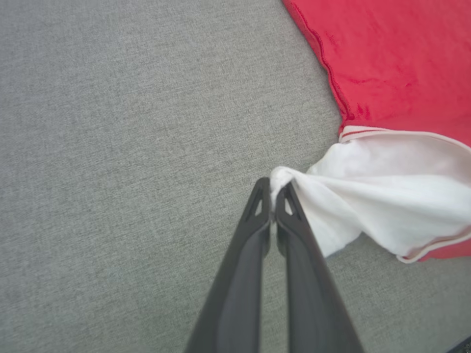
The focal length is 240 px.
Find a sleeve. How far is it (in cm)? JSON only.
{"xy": [392, 195], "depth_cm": 11.0}
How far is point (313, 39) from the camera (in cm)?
18.6
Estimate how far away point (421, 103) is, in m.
0.185
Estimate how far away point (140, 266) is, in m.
0.139
